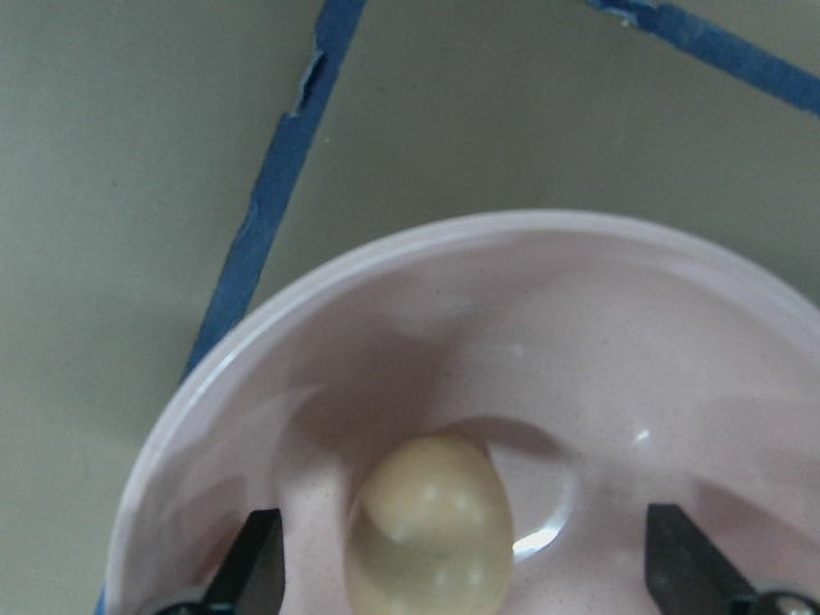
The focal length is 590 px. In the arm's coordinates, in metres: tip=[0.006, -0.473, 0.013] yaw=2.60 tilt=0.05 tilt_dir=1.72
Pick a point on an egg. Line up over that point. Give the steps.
Egg: at (428, 551)
Going straight down, the gripper lands at: (459, 522)
Offset right in the image ≈ -0.009 m
Offset up in the image ≈ -0.002 m
Image right, in the arm's axes = (cos(yaw), sin(yaw)) = (cos(2.60), sin(2.60)) = (-0.857, 0.516)
Image up, in the arm's axes = (-sin(yaw), cos(yaw)) = (-0.516, -0.857)
Move = offset right × image right + offset up × image up = -0.009 × (-0.857, 0.516) + (-0.002) × (-0.516, -0.857) = (0.009, -0.003) m
Target = tip + move = (0.006, -0.473) + (0.009, -0.003) = (0.015, -0.476) m
Distance to move = √(0.009² + (-0.003)²) = 0.009 m
Lined up to begin with (within 0.02 m)? 0.009 < 0.02, so yes
